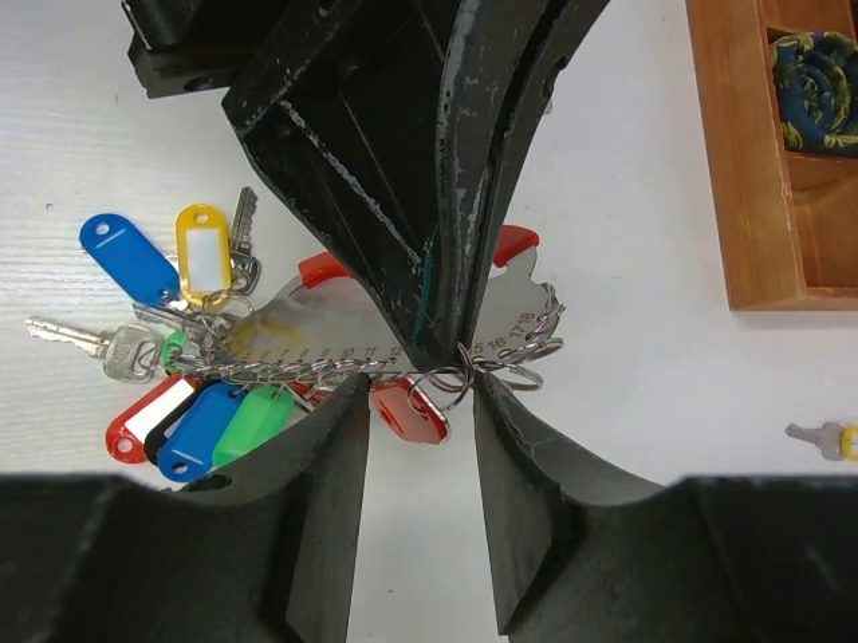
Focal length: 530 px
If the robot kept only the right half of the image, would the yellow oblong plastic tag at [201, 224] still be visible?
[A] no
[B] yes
A
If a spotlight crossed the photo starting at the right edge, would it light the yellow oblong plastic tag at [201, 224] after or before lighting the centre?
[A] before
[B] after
B
